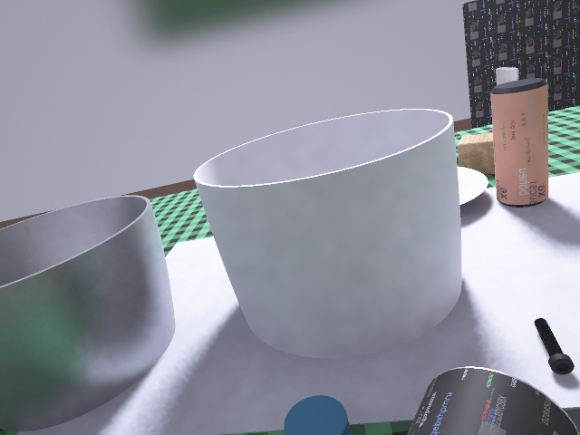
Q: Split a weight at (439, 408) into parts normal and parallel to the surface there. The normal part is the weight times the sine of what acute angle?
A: 60°
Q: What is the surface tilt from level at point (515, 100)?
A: 90°
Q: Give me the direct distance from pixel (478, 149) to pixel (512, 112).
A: 15.2 centimeters
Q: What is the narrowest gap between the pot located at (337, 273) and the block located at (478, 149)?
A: 20.1 centimeters
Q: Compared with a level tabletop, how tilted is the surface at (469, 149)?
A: 90°
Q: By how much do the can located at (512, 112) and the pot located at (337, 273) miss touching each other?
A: 11.3 centimeters
